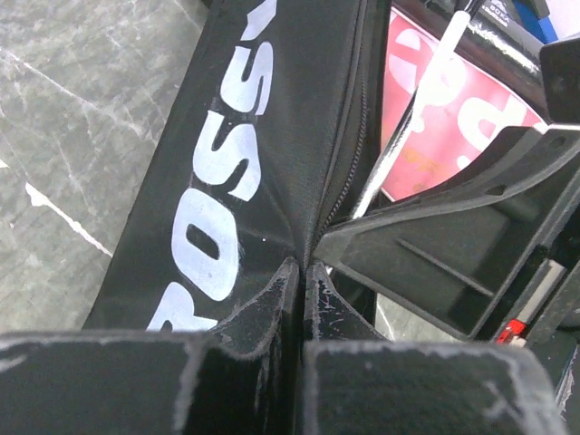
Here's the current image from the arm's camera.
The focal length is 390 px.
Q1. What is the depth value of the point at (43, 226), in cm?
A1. 31.2 cm.

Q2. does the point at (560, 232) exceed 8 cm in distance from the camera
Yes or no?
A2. Yes.

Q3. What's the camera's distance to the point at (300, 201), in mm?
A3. 161 mm.

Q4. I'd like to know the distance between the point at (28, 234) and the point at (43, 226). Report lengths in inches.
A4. 0.4 in.

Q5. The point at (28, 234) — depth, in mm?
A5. 308 mm.

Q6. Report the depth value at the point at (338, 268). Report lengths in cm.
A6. 16.4 cm.

